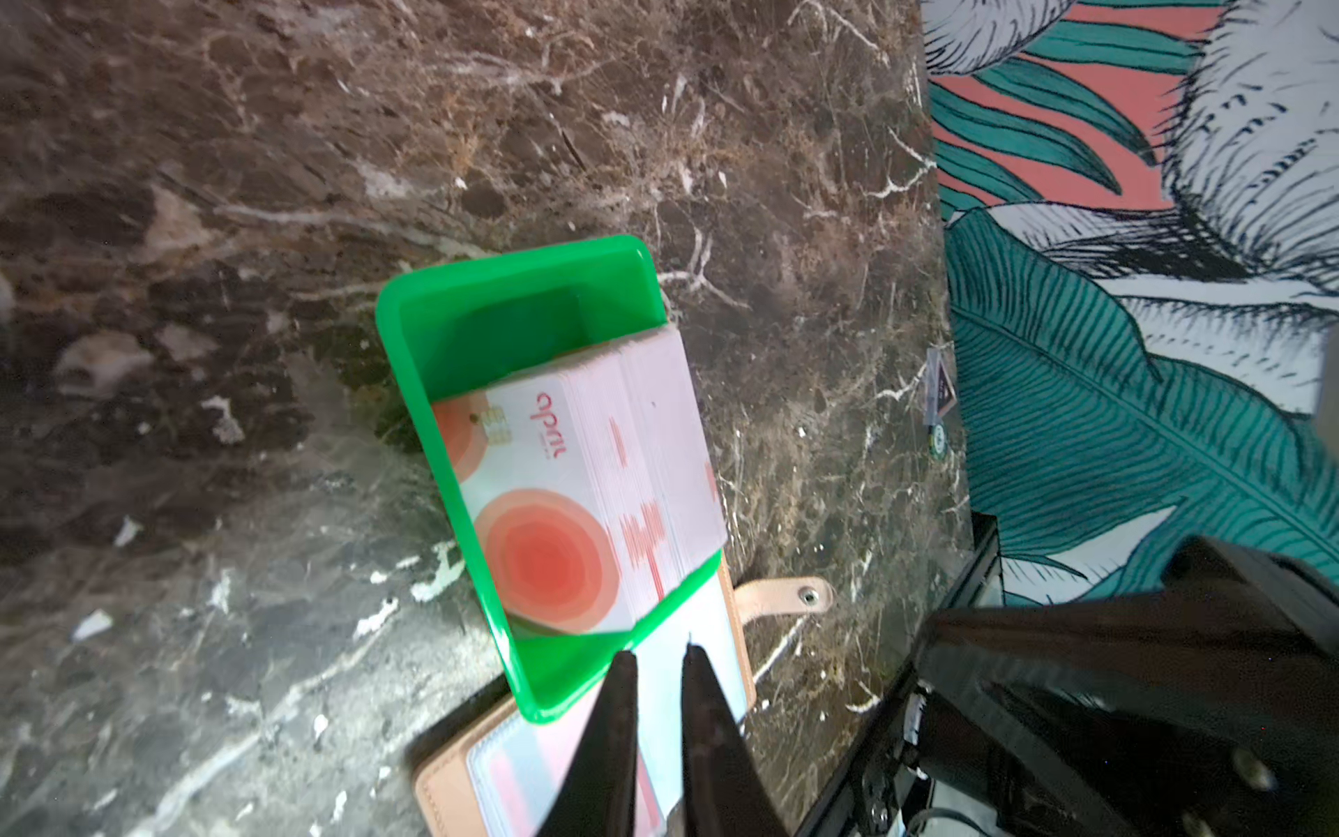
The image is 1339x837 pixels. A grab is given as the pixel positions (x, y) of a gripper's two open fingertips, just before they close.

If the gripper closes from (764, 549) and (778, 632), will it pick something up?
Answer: Yes

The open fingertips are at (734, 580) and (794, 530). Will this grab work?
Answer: No

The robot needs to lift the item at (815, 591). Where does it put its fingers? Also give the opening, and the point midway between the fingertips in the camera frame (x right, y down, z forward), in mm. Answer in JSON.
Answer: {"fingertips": [[764, 556], [777, 628]], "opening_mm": 43, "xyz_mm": [66, 99, 268]}

